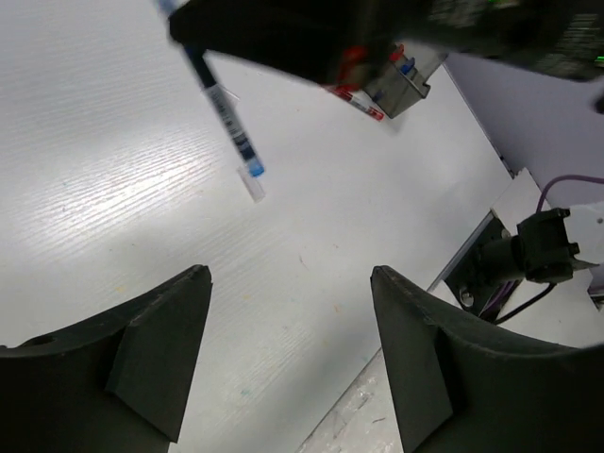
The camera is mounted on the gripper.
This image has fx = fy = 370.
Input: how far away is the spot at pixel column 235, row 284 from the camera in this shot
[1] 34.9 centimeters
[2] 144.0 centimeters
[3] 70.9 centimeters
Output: 1
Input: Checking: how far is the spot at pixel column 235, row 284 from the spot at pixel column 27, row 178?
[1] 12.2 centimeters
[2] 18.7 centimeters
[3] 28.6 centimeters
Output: 2
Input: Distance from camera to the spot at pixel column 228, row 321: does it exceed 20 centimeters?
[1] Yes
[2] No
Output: 1
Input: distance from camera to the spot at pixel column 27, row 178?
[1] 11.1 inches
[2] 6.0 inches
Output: 1
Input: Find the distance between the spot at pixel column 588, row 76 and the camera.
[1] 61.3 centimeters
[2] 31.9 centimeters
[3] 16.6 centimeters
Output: 3
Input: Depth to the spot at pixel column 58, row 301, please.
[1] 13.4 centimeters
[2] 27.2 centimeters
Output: 2
